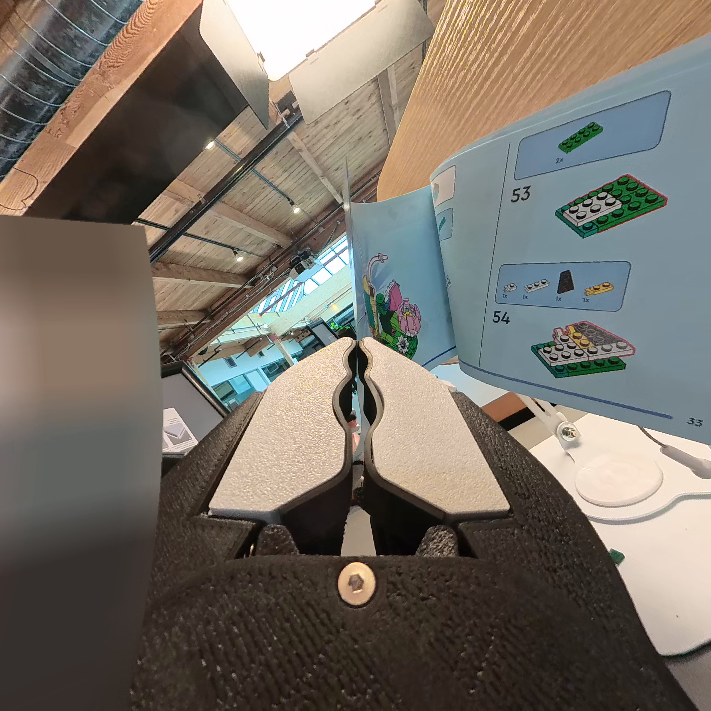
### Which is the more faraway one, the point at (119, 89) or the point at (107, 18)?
the point at (119, 89)

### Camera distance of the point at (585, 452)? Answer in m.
about 0.31 m

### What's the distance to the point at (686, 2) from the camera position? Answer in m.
about 0.11 m

